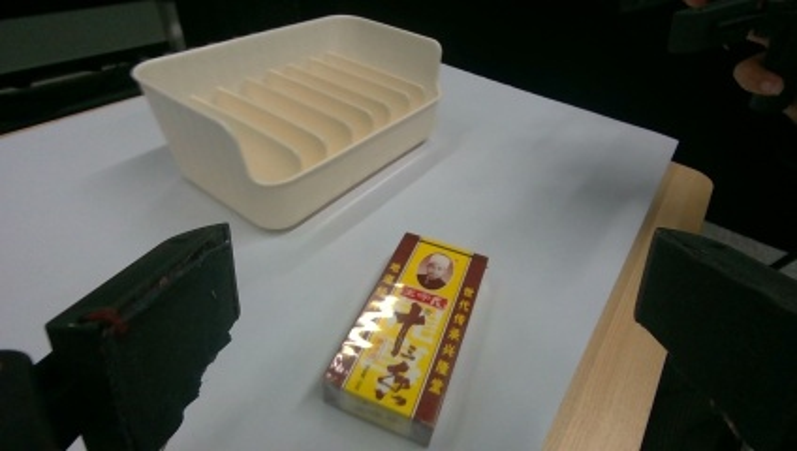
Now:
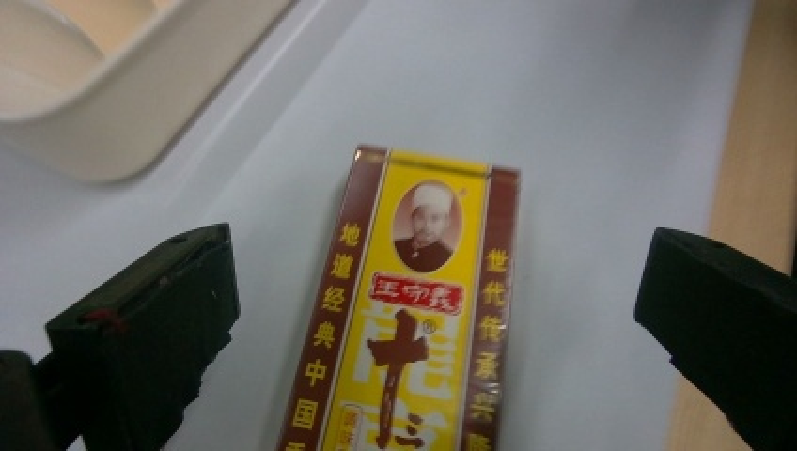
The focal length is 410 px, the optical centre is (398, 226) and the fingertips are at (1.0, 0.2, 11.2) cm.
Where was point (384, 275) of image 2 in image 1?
[409, 286]
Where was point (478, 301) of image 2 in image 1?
[455, 306]
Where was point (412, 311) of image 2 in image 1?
[420, 304]
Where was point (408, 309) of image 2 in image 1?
[418, 302]
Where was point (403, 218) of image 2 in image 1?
[423, 266]
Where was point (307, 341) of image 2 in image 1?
[365, 305]
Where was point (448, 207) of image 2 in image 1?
[447, 265]
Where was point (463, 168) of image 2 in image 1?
[458, 250]
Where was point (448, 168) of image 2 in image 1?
[450, 249]
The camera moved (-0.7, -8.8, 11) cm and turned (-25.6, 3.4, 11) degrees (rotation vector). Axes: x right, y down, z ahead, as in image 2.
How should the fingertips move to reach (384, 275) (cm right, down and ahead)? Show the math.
Match in image 1: (409, 286)
Lens distortion: small
With the camera's turn undone = (409, 286) rotated by (25.6, -3.4, -11) degrees = (378, 99)
Disparity in y = 99 - 275 = -176 px
Pixels from centre = 99 - 226 = -127 px
Depth = (focal length × move down - pixels from centre × move ahead) / disparity = (410 × (-8.8) - (-127) × 11) / (-176) = (-3608 - (-1397)) / (-176) = -2211 / (-176) = 12.6 cm
Right of the camera = (x - centre x) × depth / focal length = (384 - 398) × 12.6 / 410 = -0.4 cm
Down from the camera = (y - centre y) × depth / focal length = (275 - 226) × 12.6 / 410 = 1.5 cm
From the fingertips = (right, down, depth) - fingertips = (-0.4, 1.5, 12.6) - (1.0, 0.2, 11.2) = (-1.4, 1.3, 1.4) cm
Between the fingers? maybe
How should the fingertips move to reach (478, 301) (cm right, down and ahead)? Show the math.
Match in image 1: (455, 306)
Lens distortion: small
With the camera's turn undone = (455, 306) rotated by (25.6, -3.4, -11) degrees = (427, 110)
Disparity in y = 110 - 301 = -191 px
Pixels from centre = 110 - 226 = -116 px
Depth = (focal length × move down - pixels from centre × move ahead) / disparity = (410 × (-8.8) - (-116) × 11) / (-191) = (-3608 - (-1276)) / (-191) = -2332 / (-191) = 12.2 cm
Right of the camera = (x - centre x) × depth / focal length = (478 - 398) × 12.2 / 410 = 2.4 cm
Down from the camera = (y - centre y) × depth / focal length = (301 - 226) × 12.2 / 410 = 2.2 cm
From the fingertips = (right, down, depth) - fingertips = (2.4, 2.2, 12.2) - (1.0, 0.2, 11.2) = (1.4, 2.0, 1.0) cm
Between the fingers? no
